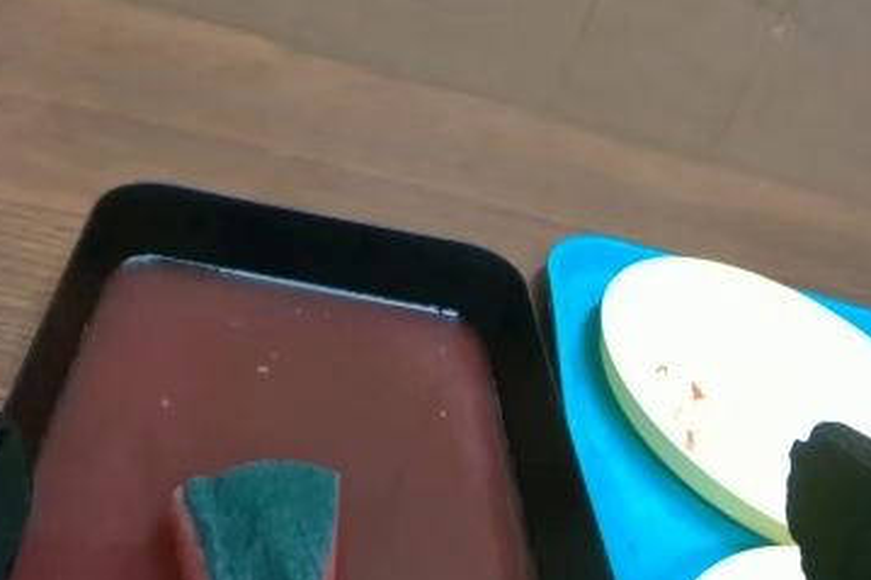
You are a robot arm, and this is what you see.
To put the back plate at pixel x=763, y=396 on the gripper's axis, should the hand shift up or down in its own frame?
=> down
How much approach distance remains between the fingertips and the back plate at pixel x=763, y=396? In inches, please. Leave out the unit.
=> 9.2
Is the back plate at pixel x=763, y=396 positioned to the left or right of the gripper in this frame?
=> right
